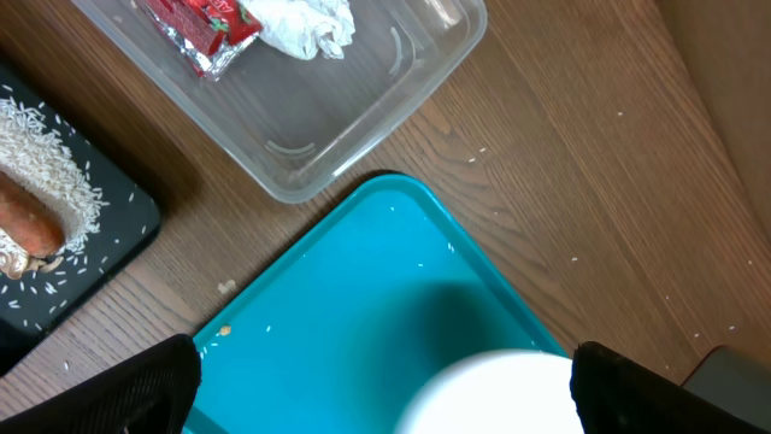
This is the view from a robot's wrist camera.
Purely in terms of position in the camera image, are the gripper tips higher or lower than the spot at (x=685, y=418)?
The gripper tips are higher in the camera image.
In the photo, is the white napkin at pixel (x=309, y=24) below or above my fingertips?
The white napkin at pixel (x=309, y=24) appears above the fingertips in the photo.
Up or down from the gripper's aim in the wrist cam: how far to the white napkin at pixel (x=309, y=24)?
In the tool frame, the white napkin at pixel (x=309, y=24)'s up/down displacement from the approach line is 7.4cm up.
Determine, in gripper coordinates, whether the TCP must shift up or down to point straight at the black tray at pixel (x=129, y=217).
In gripper coordinates, the vertical direction toward the black tray at pixel (x=129, y=217) is down.
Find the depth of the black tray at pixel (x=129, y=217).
The black tray at pixel (x=129, y=217) has a depth from the camera of 29.8cm.
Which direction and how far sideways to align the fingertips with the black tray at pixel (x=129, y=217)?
Compared with the fingertips, the black tray at pixel (x=129, y=217) sits off to the side by 19.8cm left.
